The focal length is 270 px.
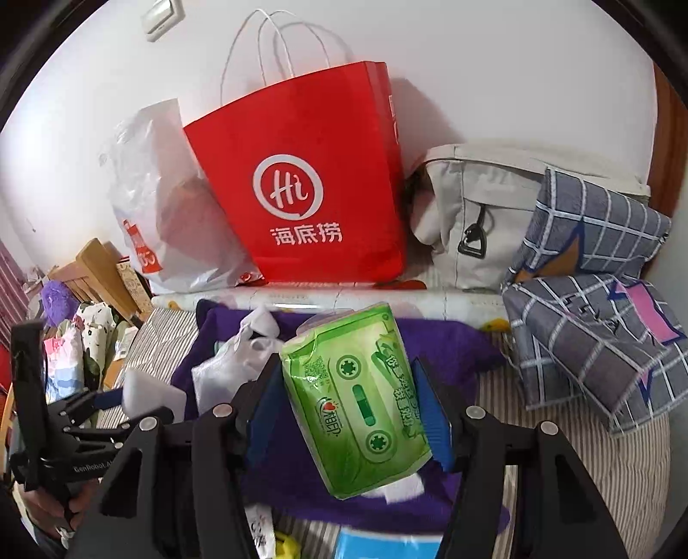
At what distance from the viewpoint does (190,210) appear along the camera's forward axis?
1.065ft

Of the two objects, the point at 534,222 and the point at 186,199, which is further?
the point at 186,199

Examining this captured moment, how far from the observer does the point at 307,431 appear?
95mm

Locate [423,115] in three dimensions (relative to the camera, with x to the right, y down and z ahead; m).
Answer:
(0.097, -0.234, 0.283)

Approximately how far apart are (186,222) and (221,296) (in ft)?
0.41

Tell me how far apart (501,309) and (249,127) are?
1.082 feet

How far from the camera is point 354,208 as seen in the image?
0.28 m

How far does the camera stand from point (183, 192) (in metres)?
0.31

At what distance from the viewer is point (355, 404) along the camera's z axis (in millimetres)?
96

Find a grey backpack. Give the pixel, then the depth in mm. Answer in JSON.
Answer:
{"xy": [473, 207], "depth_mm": 255}

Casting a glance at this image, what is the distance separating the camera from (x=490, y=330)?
259mm

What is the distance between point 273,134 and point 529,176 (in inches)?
10.31

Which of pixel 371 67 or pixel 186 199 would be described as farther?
pixel 186 199

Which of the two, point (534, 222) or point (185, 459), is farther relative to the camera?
point (534, 222)

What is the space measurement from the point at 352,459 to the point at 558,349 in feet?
0.59

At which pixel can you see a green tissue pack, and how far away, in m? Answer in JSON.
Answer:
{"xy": [361, 400], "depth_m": 0.096}

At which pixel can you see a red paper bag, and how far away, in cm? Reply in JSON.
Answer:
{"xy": [310, 189], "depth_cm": 27.0}

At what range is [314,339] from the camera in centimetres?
10.2

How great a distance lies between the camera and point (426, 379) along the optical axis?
0.302ft

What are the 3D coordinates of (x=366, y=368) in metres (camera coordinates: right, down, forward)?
(0.006, 0.029, 0.099)
